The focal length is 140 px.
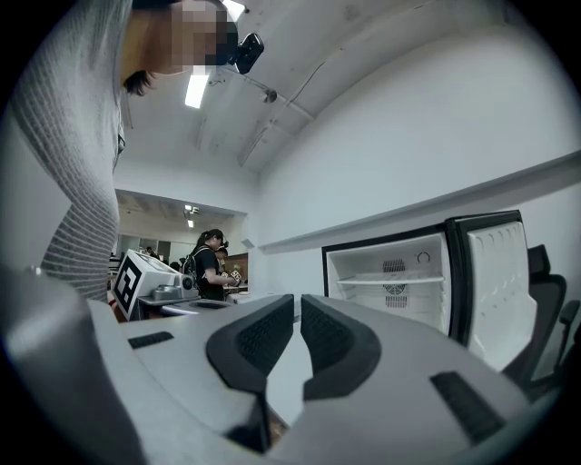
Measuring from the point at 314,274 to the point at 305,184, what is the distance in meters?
1.16

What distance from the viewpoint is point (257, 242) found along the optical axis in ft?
9.64

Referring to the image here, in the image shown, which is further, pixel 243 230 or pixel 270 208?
pixel 243 230

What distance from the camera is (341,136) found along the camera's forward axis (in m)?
1.32

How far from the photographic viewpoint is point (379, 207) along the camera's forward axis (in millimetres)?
961

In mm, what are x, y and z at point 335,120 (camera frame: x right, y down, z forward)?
(540, -1391, 1416)

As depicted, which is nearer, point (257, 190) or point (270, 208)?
point (270, 208)

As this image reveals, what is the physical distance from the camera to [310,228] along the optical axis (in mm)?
1608

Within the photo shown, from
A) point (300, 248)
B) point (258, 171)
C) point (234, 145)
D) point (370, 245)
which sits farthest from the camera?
point (258, 171)

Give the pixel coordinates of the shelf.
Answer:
(393,280)

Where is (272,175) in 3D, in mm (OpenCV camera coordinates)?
(-414, -1125, 2699)

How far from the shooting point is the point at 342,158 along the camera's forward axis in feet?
4.24

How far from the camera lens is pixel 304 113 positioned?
69.22 inches

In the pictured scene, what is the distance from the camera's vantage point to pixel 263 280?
2.52 meters

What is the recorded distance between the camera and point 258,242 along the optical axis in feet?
9.32

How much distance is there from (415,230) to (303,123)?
8.313ft

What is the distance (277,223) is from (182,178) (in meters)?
2.33

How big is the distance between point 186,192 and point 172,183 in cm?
39.2
